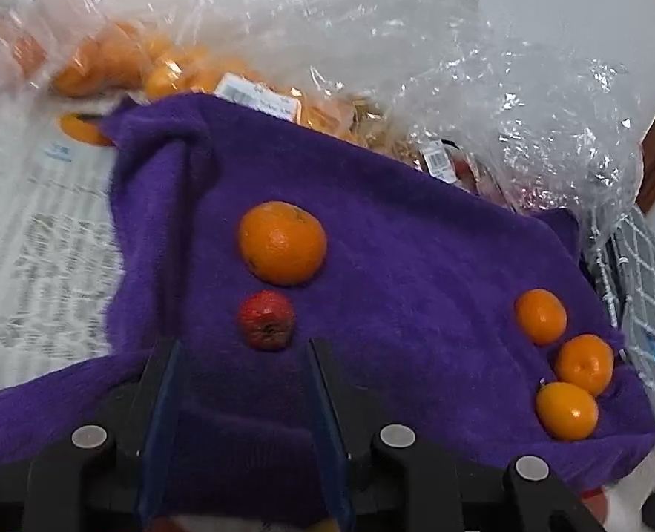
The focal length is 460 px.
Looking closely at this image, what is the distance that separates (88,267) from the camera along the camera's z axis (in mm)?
174

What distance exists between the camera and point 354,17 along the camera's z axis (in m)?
0.34

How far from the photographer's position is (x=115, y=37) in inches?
10.84

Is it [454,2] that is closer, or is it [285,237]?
[285,237]

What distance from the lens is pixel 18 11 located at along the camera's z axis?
0.18m

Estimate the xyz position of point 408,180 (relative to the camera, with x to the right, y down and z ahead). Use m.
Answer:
(0.058, -0.059, 0.314)

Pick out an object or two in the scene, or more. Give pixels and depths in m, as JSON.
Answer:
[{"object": "purple towel", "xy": [398, 194], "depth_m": 0.316}, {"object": "small red fruit", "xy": [266, 320], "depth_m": 0.176}, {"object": "larger orange", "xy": [283, 242], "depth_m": 0.201}]

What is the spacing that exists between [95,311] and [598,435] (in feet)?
1.00

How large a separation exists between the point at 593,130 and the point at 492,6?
0.558 ft

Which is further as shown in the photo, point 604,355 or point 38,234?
point 604,355

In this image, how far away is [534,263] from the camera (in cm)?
36.0

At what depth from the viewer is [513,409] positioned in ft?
0.77

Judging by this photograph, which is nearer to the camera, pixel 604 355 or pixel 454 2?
pixel 604 355

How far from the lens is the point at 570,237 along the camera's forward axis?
1.243 ft

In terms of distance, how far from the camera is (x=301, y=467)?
0.13 meters

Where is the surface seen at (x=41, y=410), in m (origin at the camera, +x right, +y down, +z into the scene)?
(-0.073, 0.040, 0.098)

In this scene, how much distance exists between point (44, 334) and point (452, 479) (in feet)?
0.48

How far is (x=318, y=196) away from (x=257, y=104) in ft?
0.26
